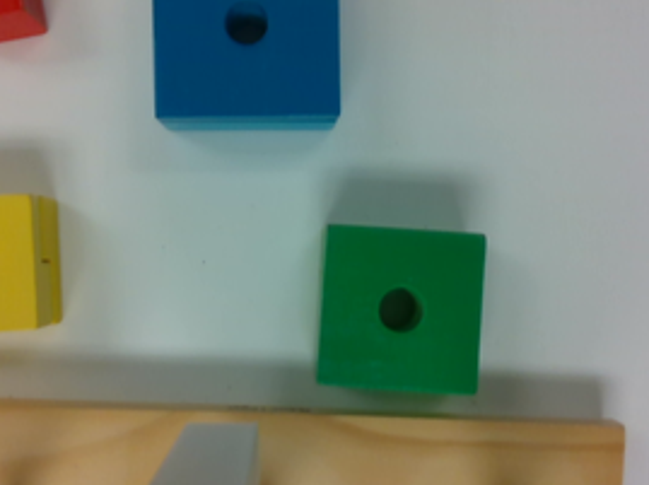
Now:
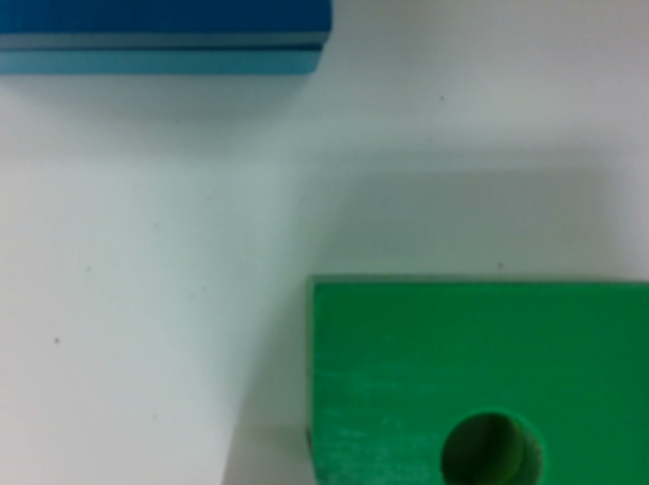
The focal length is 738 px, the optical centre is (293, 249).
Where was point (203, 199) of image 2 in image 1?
[275, 189]
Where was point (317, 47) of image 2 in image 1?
[333, 120]
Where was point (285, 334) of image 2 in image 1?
[312, 257]
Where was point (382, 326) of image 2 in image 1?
[355, 246]
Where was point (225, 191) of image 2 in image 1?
[286, 186]
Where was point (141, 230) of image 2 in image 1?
[244, 202]
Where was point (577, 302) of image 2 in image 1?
[443, 240]
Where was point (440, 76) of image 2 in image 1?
[394, 134]
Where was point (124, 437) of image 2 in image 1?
[230, 303]
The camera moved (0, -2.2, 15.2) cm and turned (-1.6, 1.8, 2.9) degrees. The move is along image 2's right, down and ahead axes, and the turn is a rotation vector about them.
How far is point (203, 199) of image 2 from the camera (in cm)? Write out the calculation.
Match in image 1: (275, 189)
Lens distortion: small
Corrected for the turn = (275, 189) rotated by (1.6, -1.8, -2.9) degrees = (248, 170)
Disparity in x = 248 − 203 = 45 px
Pixels from centre = 248 − 293 = -45 px
Depth = (focal length × move right − pixels from centre × move ahead) ÷ disparity = (738 × 0 − (-45) × 15.2) ÷ 45 = (0 − (-684)) ÷ 45 = 684 ÷ 45 = 15.2 cm
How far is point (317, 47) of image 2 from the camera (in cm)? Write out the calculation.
Match in image 1: (333, 120)
Lens distortion: small
Corrected for the turn = (333, 120) rotated by (1.6, -1.8, -2.9) degrees = (303, 98)
Disparity in y = 98 − 47 = 51 px
Pixels from centre = 98 − 249 = -151 px
Depth = (focal length × move down − pixels from centre × move ahead) ÷ disparity = (738 × (-2.2) − (-151) × 15.2) ÷ 51 = (-1623.6 − (-2295.2)) ÷ 51 = 671.6 ÷ 51 = 13.2 cm
